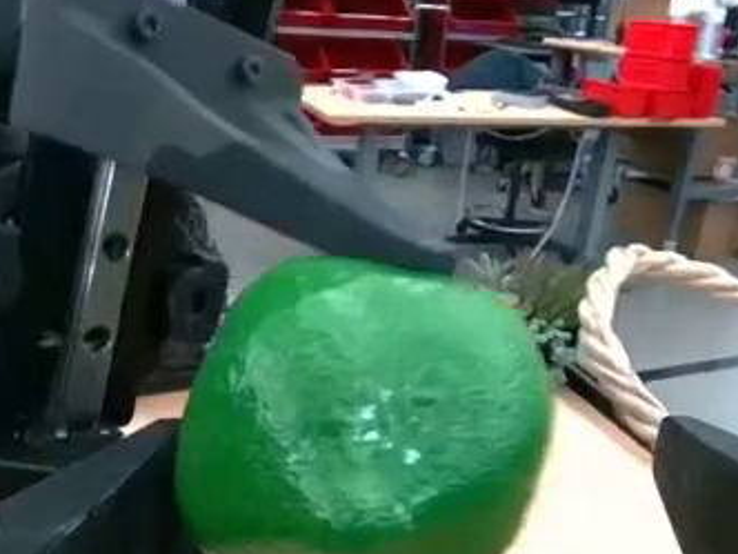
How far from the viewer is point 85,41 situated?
113 millimetres

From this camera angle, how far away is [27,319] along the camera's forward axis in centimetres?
14.0

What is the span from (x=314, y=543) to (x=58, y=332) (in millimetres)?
90

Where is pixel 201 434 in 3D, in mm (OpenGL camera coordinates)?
(-20, -19, -85)

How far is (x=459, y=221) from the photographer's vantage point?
11.665 feet

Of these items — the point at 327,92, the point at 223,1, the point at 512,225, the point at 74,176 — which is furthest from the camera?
the point at 512,225

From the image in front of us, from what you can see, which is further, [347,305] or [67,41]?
[67,41]

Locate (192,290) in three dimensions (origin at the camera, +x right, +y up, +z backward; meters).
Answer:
(-0.041, -0.003, -0.164)

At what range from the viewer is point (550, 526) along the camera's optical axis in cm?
51.0

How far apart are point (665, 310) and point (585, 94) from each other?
94.0 cm

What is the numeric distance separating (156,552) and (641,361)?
2674mm

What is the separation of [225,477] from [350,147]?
4014mm

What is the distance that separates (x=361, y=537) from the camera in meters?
0.077

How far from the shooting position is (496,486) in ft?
0.270

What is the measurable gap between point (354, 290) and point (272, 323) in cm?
1.1

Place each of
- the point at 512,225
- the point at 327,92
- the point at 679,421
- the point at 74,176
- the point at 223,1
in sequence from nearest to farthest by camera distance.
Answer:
the point at 679,421
the point at 74,176
the point at 223,1
the point at 327,92
the point at 512,225

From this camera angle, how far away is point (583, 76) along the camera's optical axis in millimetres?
3234

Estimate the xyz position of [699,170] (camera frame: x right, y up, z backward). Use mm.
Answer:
(1453, 465, -3225)

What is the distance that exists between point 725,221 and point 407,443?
371.7cm

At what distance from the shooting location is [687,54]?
9.257ft

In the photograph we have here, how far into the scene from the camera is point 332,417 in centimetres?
7.9

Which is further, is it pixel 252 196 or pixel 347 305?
pixel 252 196

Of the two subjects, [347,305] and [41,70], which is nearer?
[347,305]
